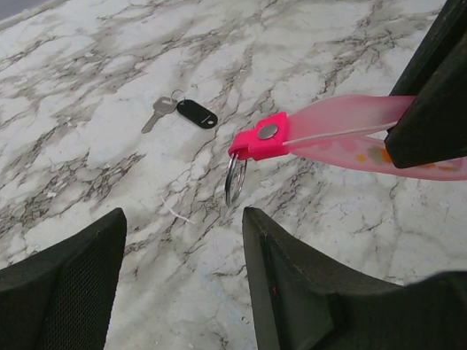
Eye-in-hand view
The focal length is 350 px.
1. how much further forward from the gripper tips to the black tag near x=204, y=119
Approximately 18.3 cm
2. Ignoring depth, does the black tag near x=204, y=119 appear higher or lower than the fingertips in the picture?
Higher
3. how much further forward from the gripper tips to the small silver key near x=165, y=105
Approximately 20.7 cm
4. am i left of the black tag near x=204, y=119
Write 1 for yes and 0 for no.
1
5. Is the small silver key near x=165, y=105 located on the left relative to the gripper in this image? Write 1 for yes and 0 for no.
1
